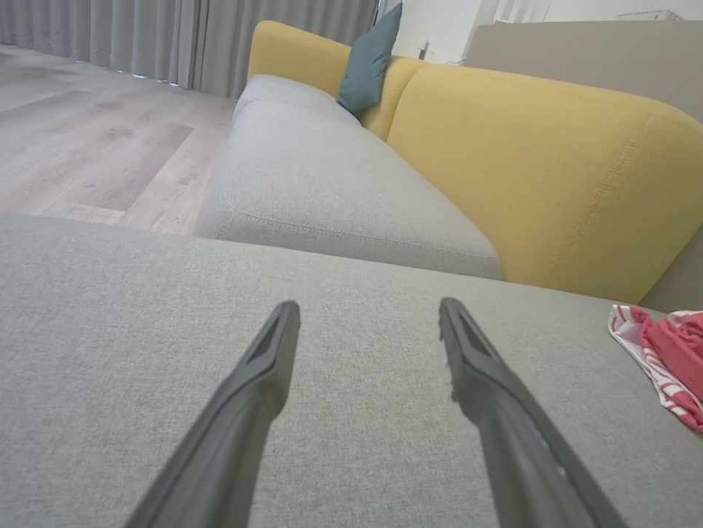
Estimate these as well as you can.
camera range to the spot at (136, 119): 200 cm
